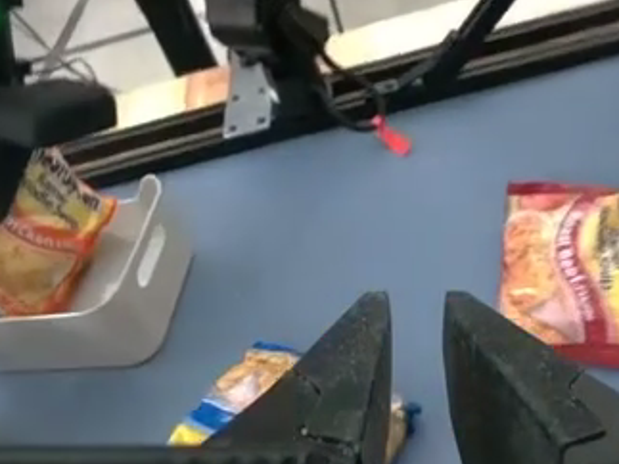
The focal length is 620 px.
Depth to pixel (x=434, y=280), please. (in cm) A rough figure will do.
Close to 46 cm.
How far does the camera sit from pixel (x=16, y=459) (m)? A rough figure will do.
Depth: 0.04 m.
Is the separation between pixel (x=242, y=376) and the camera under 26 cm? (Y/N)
N.
